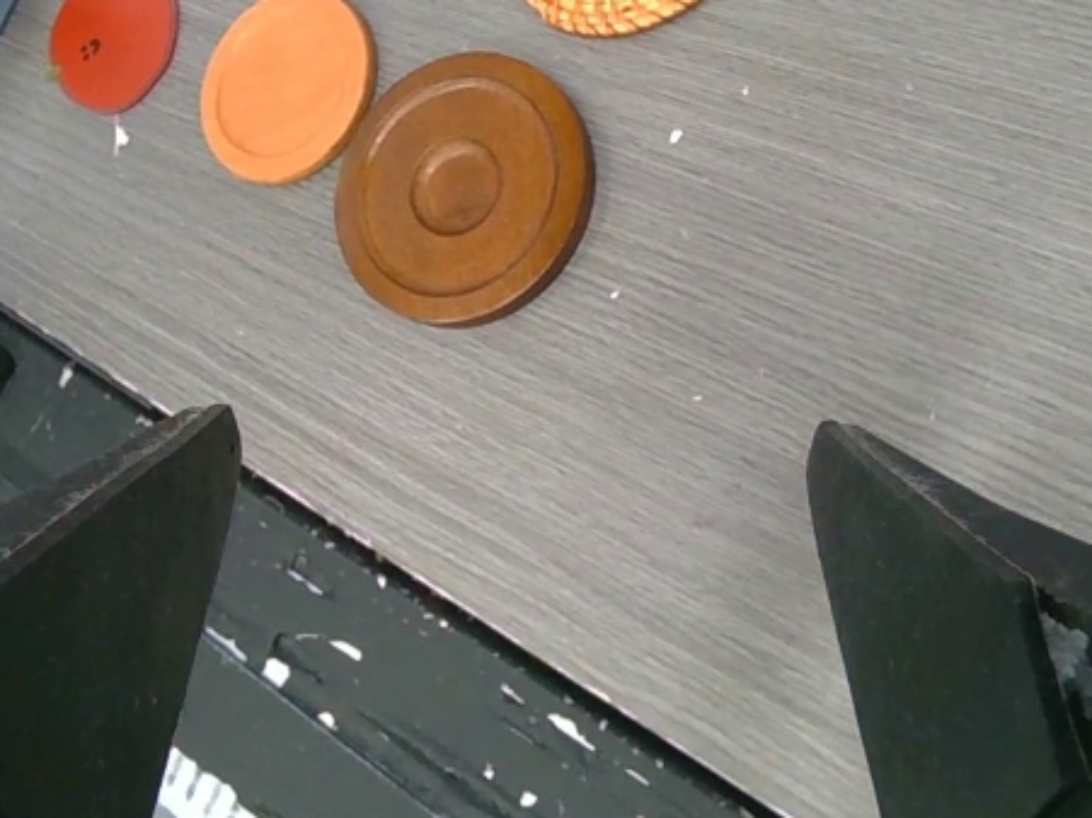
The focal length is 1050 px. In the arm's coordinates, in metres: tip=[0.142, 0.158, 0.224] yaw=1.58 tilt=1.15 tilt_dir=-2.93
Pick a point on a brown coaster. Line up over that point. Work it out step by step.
Brown coaster: at (466, 168)
Going straight down, the gripper lands at: (803, 510)
Error right in the picture: about -0.122 m
Error up in the picture: about 0.134 m
Picture right, in the arm's axes = (cos(yaw), sin(yaw)) = (cos(1.58), sin(1.58)) = (-0.009, 1.000)
Picture up, in the arm's axes = (-sin(yaw), cos(yaw)) = (-1.000, -0.009)
Move = error right * picture right + error up * picture up = -0.122 * (-0.009, 1.000) + 0.134 * (-1.000, -0.009) = (-0.133, -0.123) m
Target = tip + move = (0.142, 0.158) + (-0.133, -0.123) = (0.009, 0.035) m
Length of the move = sqrt((-0.133)^2 + (-0.123)^2) = 0.181 m
Lined up before moving (within 0.02 m)? 0.181 >= 0.02, so no
